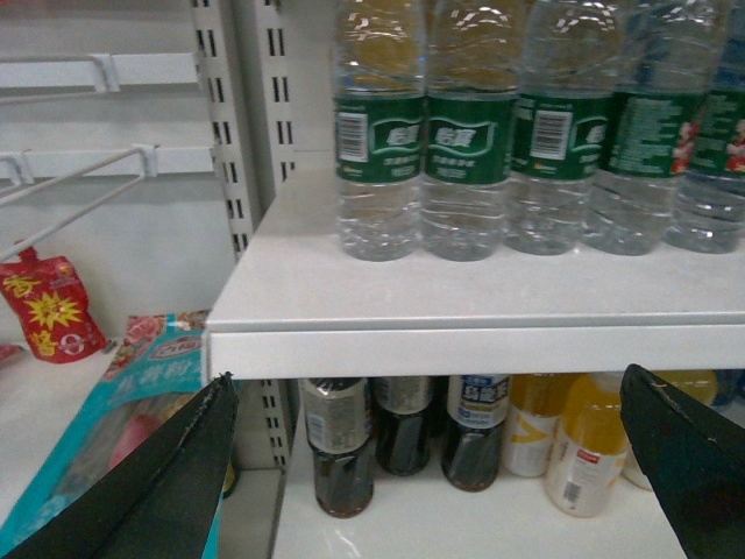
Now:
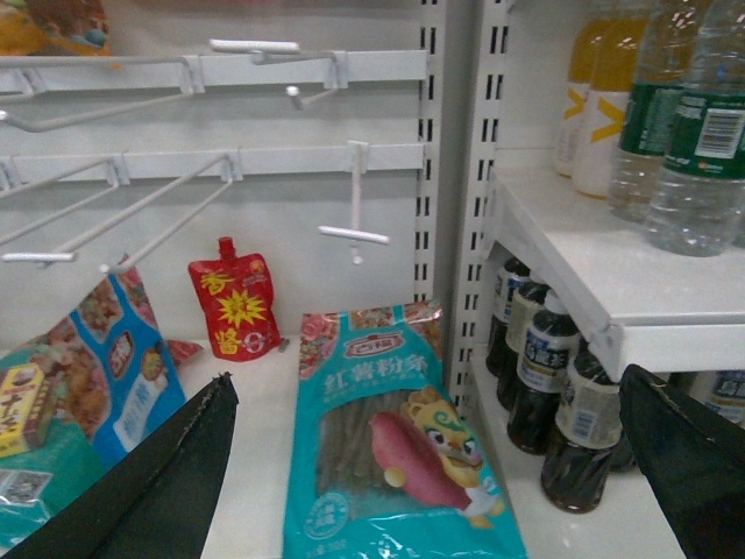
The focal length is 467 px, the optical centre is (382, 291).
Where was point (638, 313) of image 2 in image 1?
[235, 320]
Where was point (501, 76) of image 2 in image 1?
[285, 78]
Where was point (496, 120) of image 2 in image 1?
[289, 122]
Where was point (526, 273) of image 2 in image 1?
hidden
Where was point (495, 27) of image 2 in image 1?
[270, 29]
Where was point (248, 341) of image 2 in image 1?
[65, 343]
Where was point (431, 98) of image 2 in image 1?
[222, 101]
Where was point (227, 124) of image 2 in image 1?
[11, 127]
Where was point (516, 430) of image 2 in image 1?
hidden
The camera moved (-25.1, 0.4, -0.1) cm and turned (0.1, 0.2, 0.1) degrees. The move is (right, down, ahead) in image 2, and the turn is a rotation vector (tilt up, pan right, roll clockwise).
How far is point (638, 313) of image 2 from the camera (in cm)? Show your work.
In image 1: (235, 320)
Lens distortion: small
With the camera's turn undone = (235, 320) rotated by (-0.1, -0.2, -0.1) degrees = (233, 321)
Disparity in x = 233 − 638 = -405 px
Pixels from centre = 233 − 382 = -149 px
Depth = (focal length × move right − pixels from centre × move ahead) / disparity = (467 × (-25.1) − (-149) × (-0.1)) / (-405) = (-11721.7 − 14.9) / (-405) = -11736.6 / (-405) = 29.0 cm
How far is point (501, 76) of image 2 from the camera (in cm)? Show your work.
In image 1: (285, 78)
Lens distortion: small
With the camera's turn undone = (285, 78) rotated by (-0.1, -0.2, -0.1) degrees = (283, 79)
Disparity in x = 283 − 501 = -218 px
Pixels from centre = 283 − 382 = -99 px
Depth = (focal length × move right − pixels from centre × move ahead) / disparity = (467 × (-25.1) − (-99) × (-0.1)) / (-218) = (-11721.7 − 9.9) / (-218) = -11731.6 / (-218) = 53.8 cm
